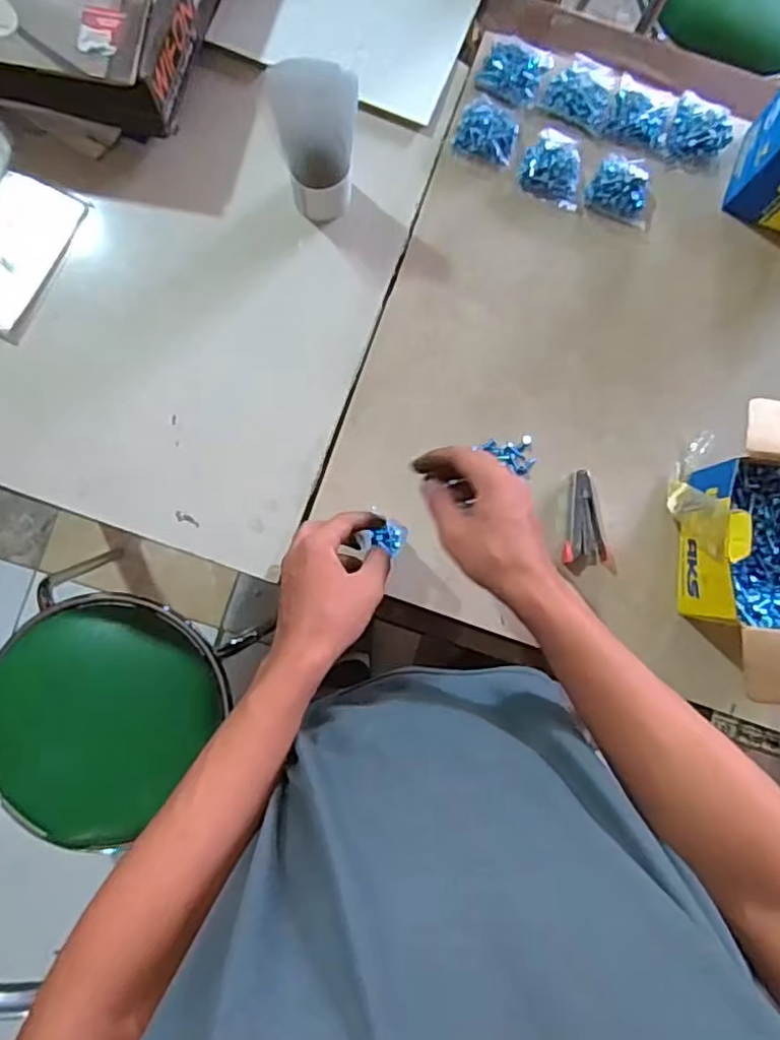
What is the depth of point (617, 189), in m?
0.661
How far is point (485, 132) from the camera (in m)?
0.675
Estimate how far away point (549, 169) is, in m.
0.663
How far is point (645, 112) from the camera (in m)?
0.675
